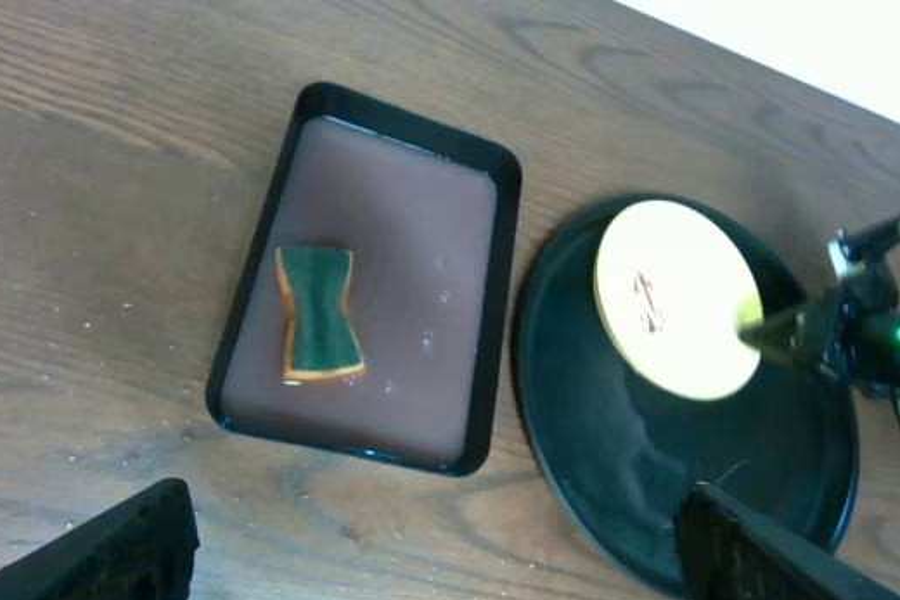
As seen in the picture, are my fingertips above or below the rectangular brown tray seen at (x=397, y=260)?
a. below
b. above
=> a
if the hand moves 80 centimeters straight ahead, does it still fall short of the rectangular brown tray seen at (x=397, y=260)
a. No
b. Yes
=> a
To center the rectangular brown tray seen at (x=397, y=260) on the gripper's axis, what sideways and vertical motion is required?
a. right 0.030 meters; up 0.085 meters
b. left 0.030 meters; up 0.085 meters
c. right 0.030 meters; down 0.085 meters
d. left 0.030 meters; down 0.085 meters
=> d
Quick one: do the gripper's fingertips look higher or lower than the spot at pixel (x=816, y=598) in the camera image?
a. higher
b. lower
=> a
